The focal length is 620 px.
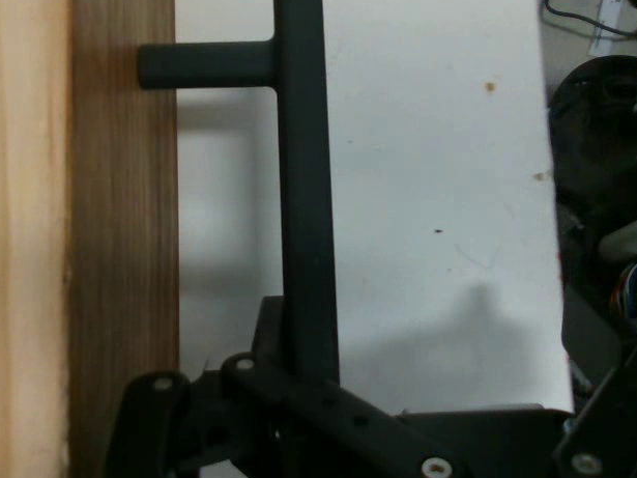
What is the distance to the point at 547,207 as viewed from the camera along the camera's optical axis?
0.25 metres

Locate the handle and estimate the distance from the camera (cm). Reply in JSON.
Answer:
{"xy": [306, 216], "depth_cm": 14.8}

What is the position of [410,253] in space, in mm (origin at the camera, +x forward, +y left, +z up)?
(240, -35, -6)

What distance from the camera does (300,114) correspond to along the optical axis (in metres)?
0.15

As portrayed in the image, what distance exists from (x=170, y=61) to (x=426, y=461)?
0.12 meters

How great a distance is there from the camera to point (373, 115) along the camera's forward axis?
24.8 cm

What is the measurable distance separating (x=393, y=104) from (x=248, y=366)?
5.86 inches

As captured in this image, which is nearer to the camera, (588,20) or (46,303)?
(46,303)

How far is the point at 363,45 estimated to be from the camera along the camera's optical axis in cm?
25.3

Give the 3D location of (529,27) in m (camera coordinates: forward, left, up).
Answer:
(0.256, -0.086, 0.086)

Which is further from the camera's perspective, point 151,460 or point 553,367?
point 553,367

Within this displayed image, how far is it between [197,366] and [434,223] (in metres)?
0.10

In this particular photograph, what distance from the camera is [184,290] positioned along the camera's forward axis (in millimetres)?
234

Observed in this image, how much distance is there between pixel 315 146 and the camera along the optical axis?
5.97 inches

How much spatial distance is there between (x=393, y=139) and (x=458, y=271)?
0.06 metres

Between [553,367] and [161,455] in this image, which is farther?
[553,367]

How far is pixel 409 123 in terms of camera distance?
0.25 meters

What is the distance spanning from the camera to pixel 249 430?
0.418ft
